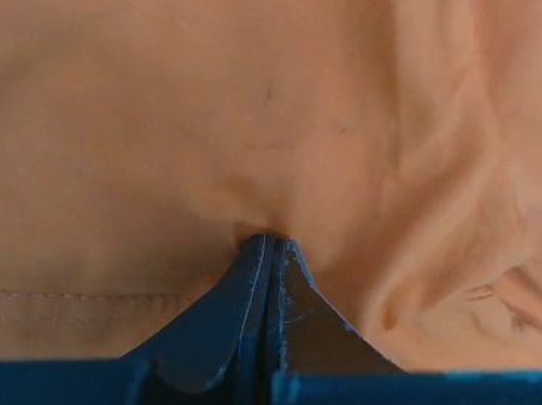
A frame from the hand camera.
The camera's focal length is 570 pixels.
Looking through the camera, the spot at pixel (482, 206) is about 15.6 centimeters away.
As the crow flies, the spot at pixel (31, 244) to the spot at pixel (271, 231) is 5.6 centimeters.
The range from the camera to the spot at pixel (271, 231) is 14.8 centimeters.
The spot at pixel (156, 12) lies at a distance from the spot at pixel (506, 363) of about 15.2 centimeters.
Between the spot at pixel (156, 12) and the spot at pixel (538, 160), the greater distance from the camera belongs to the spot at pixel (538, 160).
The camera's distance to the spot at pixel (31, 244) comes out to 13.4 centimeters.
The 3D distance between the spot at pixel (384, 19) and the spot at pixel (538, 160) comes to 6.2 centimeters.
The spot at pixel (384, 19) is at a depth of 13.6 centimeters.
